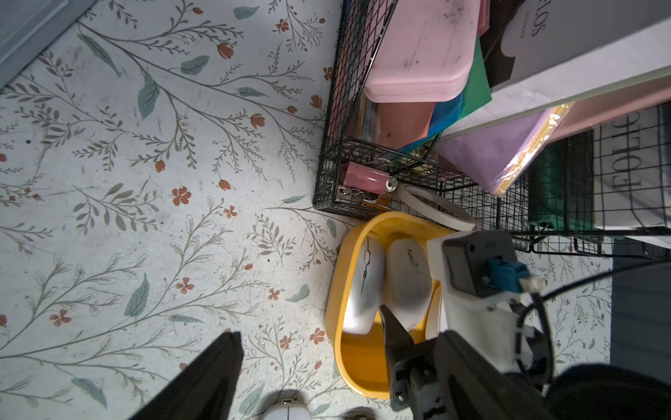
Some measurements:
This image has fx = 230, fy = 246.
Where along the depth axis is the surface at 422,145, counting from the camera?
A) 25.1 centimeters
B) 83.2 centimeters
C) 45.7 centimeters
A)

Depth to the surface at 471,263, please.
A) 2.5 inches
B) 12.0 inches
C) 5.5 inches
C)

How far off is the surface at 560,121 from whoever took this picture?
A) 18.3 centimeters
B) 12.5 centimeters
A)

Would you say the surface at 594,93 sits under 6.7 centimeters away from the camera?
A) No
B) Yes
A)

